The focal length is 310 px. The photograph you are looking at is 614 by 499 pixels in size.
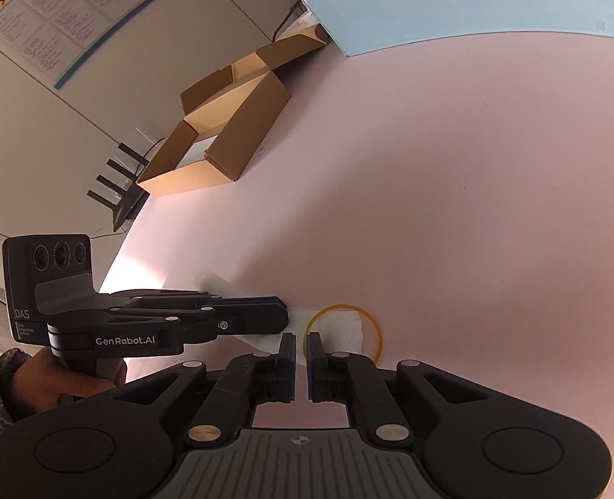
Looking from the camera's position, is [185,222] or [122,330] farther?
[185,222]

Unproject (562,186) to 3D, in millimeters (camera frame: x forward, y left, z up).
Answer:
(134, -143, 37)

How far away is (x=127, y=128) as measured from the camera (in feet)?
4.290

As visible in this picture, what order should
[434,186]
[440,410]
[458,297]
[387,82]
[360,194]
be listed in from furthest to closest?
[387,82] → [360,194] → [434,186] → [458,297] → [440,410]

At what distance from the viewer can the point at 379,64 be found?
32.2 cm

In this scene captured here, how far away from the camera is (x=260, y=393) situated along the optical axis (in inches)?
3.75

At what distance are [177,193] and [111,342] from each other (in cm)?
36.7

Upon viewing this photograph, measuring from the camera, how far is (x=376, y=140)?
0.251m

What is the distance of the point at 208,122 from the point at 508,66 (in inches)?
19.62

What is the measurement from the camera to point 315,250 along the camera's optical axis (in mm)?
226

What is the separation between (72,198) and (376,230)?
4.921 feet

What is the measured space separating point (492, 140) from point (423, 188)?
62 mm

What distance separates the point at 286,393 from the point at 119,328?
11.2 centimetres

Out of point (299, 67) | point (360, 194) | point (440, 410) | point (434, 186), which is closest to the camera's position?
point (440, 410)

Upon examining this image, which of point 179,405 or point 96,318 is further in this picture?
point 96,318

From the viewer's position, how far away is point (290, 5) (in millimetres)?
1846

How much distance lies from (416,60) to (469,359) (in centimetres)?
29.8

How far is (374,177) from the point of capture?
229mm

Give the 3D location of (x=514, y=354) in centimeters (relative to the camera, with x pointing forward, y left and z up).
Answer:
(11.6, -9.4, -4.6)

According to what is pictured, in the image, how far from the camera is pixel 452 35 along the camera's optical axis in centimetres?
26.7

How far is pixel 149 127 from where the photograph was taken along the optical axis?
1385mm

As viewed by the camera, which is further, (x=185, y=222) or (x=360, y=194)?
(x=185, y=222)

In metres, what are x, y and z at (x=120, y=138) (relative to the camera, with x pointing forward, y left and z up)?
(1.292, 0.897, 0.549)
